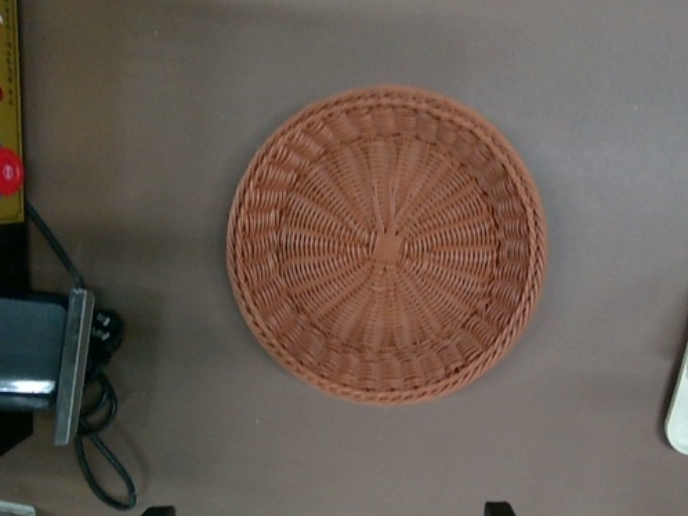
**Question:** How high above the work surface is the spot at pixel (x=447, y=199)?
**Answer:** 1.5 cm

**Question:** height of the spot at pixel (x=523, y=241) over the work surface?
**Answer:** 4.4 cm

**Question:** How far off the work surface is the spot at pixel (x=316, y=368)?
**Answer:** 4.8 cm

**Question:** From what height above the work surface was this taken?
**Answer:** 54.6 cm

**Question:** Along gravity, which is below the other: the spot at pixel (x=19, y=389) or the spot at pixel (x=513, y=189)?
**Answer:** The spot at pixel (x=513, y=189)

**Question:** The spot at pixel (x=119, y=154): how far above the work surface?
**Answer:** 0.0 cm

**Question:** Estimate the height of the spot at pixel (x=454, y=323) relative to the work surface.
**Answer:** 1.7 cm

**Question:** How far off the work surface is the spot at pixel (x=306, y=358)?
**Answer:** 4.4 cm

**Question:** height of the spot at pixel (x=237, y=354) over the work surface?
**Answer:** 0.0 cm

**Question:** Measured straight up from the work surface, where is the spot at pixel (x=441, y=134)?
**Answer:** 3.5 cm

